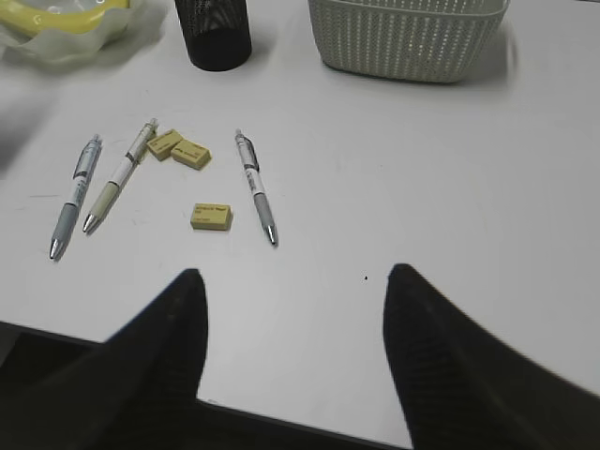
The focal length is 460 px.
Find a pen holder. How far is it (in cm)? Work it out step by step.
Location: (216, 28)
Edges: (183, 37), (249, 29)
Size in pixels = sqrt((249 - 183)^2 + (37 - 29)^2) = 66 px
Actual size ≈ 7.1 cm
Distance from the camera = focal length * actual size / size in pixels = 460 * 7.1 / 66 = 49.5 cm
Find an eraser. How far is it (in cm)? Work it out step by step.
Location: (207, 216)
Edges: (192, 216), (232, 218)
Size in pixels = sqrt((232 - 192)^2 + (218 - 216)^2) = 40 px
Actual size ≈ 3.3 cm
Distance from the camera = focal length * actual size / size in pixels = 460 * 3.3 / 40 = 38.0 cm
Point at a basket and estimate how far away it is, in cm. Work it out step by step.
Location: (429, 41)
Edges: (315, 41), (487, 41)
Size in pixels = 487 - 315 = 172 px
Actual size ≈ 16.9 cm
Distance from the camera = focal length * actual size / size in pixels = 460 * 16.9 / 172 = 45.2 cm
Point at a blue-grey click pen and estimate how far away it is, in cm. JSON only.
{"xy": [86, 164], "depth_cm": 43.0}
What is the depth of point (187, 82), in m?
0.507
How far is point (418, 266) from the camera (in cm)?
36.0
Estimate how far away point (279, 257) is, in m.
0.370
